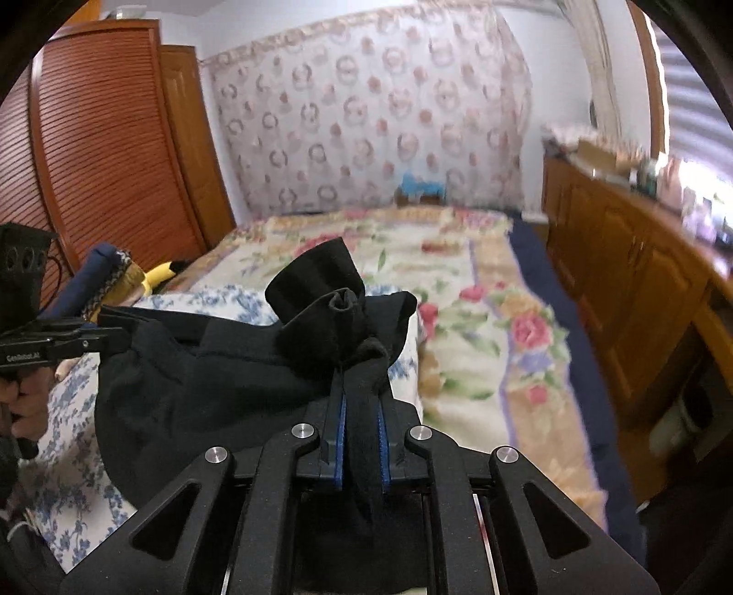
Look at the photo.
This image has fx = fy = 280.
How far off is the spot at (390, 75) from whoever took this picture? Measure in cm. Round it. About 140 cm.
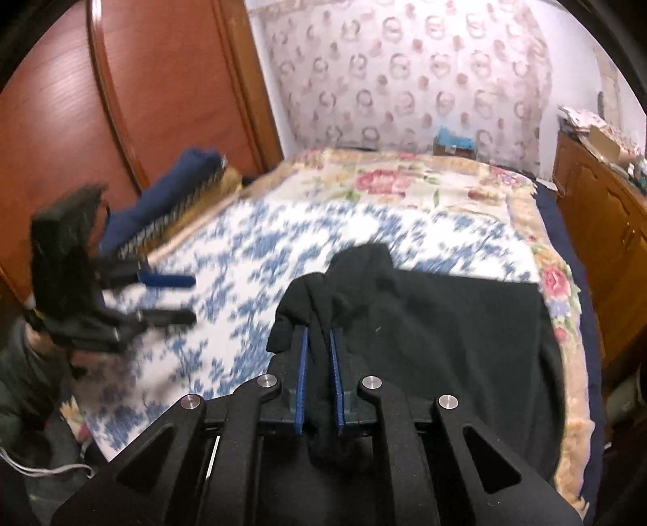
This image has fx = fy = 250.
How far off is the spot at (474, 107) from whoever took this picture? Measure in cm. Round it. About 126 cm.
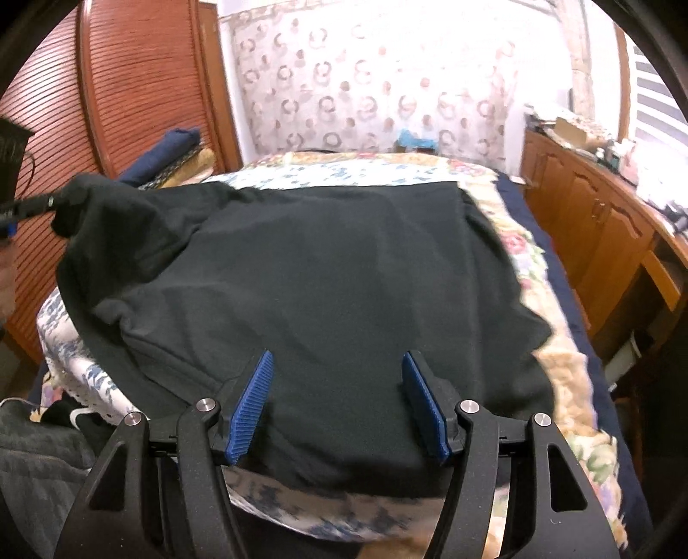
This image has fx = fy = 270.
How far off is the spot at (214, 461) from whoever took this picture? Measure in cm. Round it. About 5 cm.
